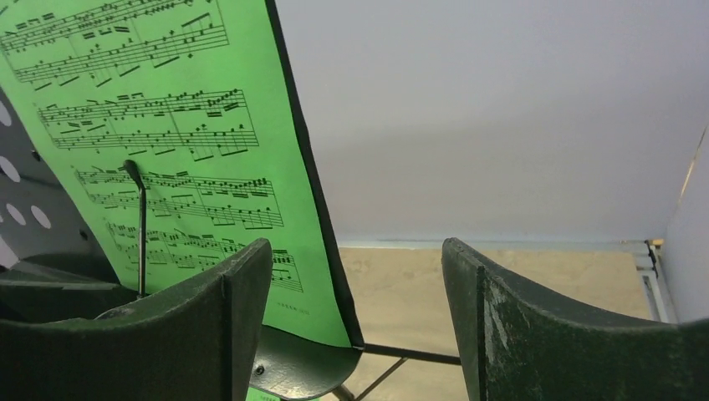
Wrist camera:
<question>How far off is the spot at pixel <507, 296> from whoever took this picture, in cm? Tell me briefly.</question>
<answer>The spot at pixel <507, 296> sits 8 cm from the camera.</answer>
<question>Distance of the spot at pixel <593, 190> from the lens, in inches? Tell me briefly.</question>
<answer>The spot at pixel <593, 190> appears at a camera distance of 25 in.</answer>
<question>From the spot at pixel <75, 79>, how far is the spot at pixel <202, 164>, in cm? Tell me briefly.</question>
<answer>Straight-line distance, the spot at pixel <75, 79> to the spot at pixel <202, 164>: 9 cm.</answer>
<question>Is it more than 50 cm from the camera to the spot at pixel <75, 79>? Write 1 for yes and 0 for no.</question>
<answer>0</answer>
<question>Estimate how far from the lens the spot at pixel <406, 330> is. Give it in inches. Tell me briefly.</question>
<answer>The depth of the spot at pixel <406, 330> is 27 in.</answer>
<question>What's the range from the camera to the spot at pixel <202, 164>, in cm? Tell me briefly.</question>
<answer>Relative to the camera, the spot at pixel <202, 164> sits at a depth of 18 cm.</answer>
